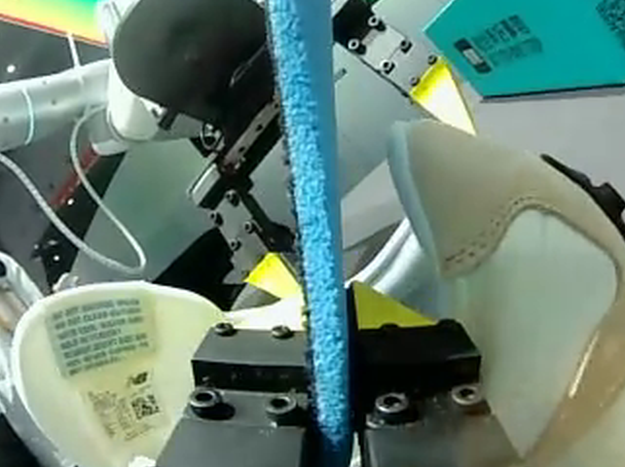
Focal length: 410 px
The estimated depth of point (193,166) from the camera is 265.2 cm.
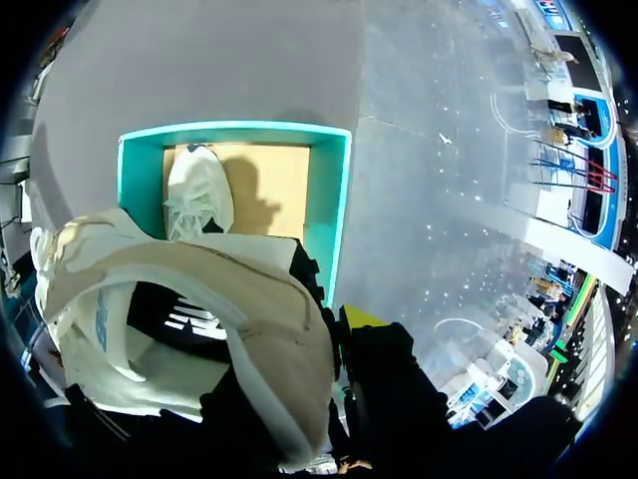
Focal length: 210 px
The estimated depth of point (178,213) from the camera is 24.7 cm.
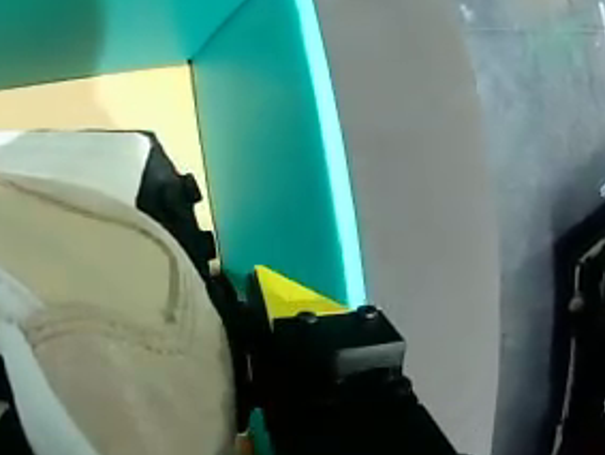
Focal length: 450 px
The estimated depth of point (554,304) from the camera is 194.2 cm.
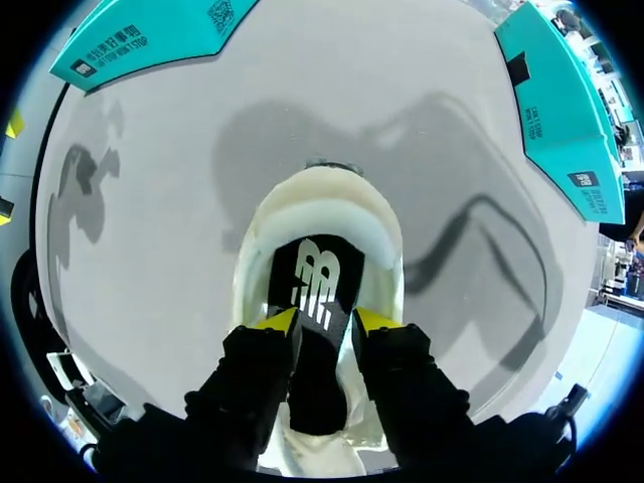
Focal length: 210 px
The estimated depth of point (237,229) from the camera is 16.7 cm.
